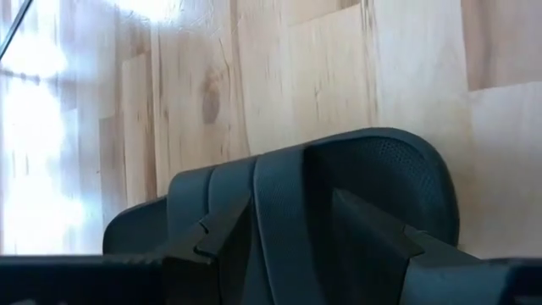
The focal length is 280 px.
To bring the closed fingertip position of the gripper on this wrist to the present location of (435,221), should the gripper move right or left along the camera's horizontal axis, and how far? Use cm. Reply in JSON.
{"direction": "right", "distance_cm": 4.4}

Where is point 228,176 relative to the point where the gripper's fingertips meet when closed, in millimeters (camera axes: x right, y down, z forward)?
(-29, -10, 4)

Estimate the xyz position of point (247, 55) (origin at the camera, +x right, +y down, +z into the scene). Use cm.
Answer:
(-1.8, -7.0, 19.3)

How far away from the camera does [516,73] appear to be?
4.78 inches

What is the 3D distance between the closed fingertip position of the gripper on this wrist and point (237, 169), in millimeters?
28

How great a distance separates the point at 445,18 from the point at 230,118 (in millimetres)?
140

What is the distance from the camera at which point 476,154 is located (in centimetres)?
12.9

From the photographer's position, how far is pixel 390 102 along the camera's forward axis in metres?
0.147

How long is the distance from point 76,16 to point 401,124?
1.191 feet

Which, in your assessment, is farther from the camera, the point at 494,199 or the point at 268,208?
the point at 494,199

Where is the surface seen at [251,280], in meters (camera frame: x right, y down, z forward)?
(-0.008, 0.049, 0.108)

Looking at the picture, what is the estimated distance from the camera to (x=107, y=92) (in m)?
0.278

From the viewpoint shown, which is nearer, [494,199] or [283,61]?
[494,199]

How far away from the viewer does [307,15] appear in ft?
0.559

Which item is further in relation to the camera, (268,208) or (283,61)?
(283,61)

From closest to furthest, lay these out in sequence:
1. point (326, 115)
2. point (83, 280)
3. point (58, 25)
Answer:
point (83, 280) < point (326, 115) < point (58, 25)

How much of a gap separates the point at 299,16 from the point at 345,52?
0.133 ft

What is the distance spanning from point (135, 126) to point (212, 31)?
0.116 m

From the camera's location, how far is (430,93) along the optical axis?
0.138 m

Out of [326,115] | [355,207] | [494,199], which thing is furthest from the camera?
[326,115]

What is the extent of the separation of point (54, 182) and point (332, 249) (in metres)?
0.376

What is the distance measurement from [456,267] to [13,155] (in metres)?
0.545

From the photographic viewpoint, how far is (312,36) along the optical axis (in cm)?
16.9

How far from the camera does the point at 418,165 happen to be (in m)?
0.092

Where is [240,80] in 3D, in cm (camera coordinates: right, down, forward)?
(-2.3, -5.4, 19.6)

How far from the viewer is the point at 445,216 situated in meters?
0.089

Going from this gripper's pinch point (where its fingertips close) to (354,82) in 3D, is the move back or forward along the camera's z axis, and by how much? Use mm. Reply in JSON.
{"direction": "forward", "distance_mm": 47}
